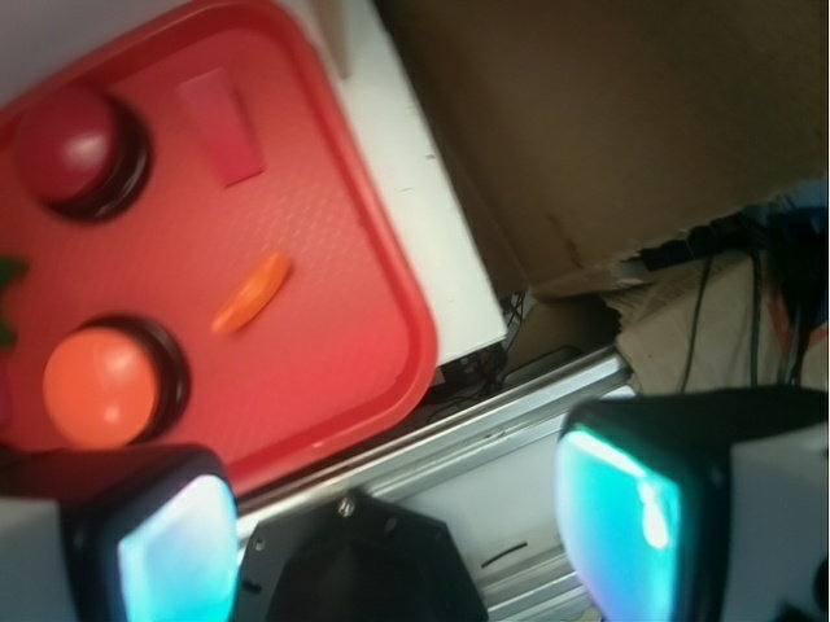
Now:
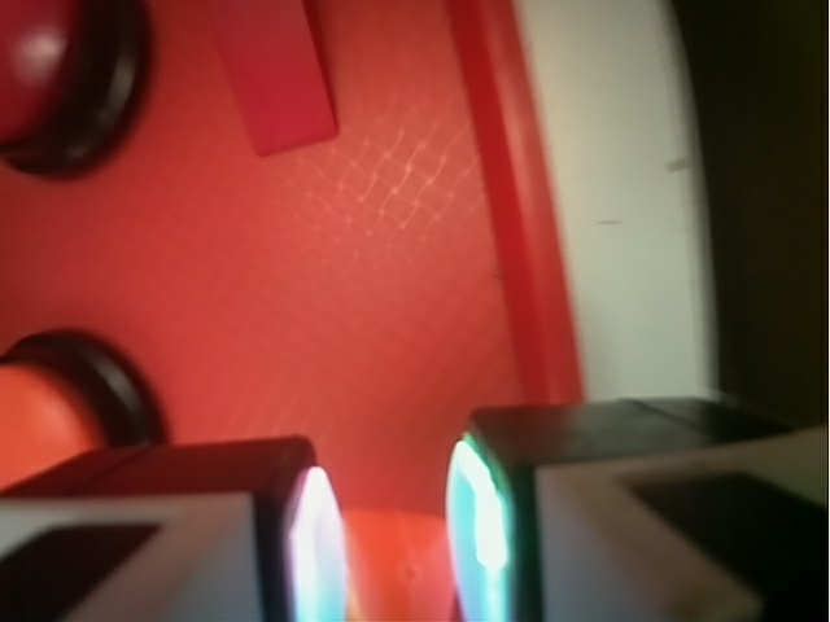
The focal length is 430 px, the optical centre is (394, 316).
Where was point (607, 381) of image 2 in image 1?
[427, 266]
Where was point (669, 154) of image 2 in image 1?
[425, 152]
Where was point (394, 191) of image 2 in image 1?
[299, 192]
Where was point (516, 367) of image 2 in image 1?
[380, 269]
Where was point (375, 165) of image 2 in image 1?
[286, 183]
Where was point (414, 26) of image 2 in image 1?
[292, 114]
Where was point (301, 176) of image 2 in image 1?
[248, 195]
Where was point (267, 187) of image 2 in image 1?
[230, 204]
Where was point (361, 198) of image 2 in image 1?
[282, 200]
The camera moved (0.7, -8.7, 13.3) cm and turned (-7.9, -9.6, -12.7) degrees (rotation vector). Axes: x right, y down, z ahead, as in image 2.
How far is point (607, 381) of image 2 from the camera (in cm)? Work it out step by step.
Match in image 1: (427, 266)
Lens distortion: small
Without the rotation = (427, 266) rotated by (7.9, 9.6, 12.7) degrees = (520, 220)
Disparity in y = 220 − 381 = -161 px
Pixels from centre = 220 − 316 = -96 px
Depth = (focal length × move down − pixels from centre × move ahead) ÷ disparity = (430 × (-8.7) − (-96) × 13.3) ÷ (-161) = (-3741 − (-1276.8)) ÷ (-161) = -2464.2 ÷ (-161) = 15.3 cm
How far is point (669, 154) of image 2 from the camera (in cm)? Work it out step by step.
Match in image 1: (425, 152)
Lens distortion: too large to triangulate
Depth ≈ 13.7 cm
